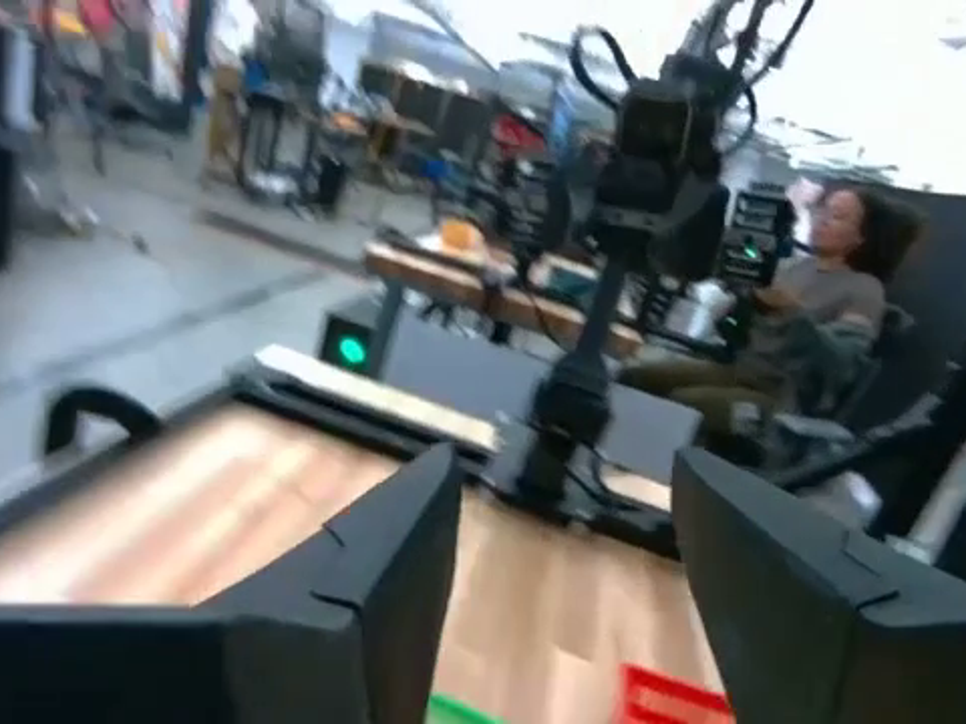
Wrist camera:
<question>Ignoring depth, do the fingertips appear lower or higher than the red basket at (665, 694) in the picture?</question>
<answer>higher</answer>
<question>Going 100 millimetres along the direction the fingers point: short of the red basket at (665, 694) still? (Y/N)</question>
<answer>Y</answer>
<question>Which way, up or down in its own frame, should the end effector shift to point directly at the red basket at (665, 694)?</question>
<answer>down</answer>
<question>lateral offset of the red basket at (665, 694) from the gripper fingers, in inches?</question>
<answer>3.7 inches right</answer>
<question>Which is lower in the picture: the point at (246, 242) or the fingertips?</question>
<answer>the fingertips</answer>
